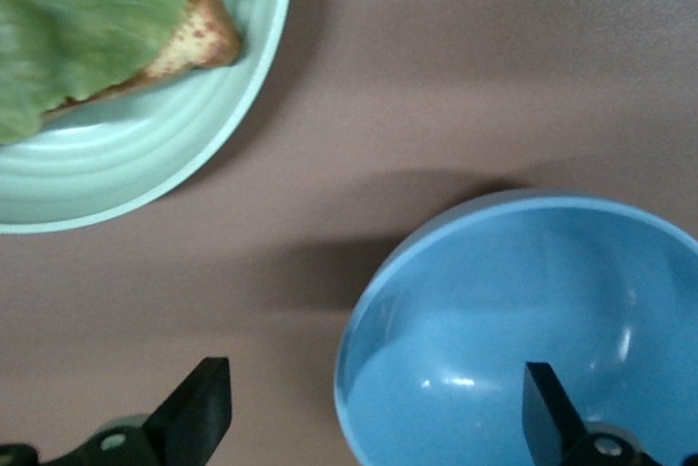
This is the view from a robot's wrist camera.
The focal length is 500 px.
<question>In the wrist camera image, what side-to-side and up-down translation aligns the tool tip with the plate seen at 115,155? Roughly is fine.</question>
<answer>Aligning the claw with the plate seen at 115,155 in the end effector's frame takes 10 centimetres left and 8 centimetres up.</answer>
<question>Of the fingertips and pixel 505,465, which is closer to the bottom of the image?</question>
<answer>Pixel 505,465 is nearer the bottom of the image than the fingertips.</answer>
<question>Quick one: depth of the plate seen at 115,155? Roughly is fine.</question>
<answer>The plate seen at 115,155 lies at roughly 18 centimetres from the camera.</answer>
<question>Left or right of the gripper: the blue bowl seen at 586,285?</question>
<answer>With the gripper as reference, the blue bowl sits to the right.</answer>
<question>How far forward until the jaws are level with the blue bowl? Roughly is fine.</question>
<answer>Projected onto the approach axis, the distance from the fingertips to the blue bowl comes to 4 centimetres.</answer>
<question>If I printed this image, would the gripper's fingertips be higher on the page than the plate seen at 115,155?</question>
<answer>No.</answer>
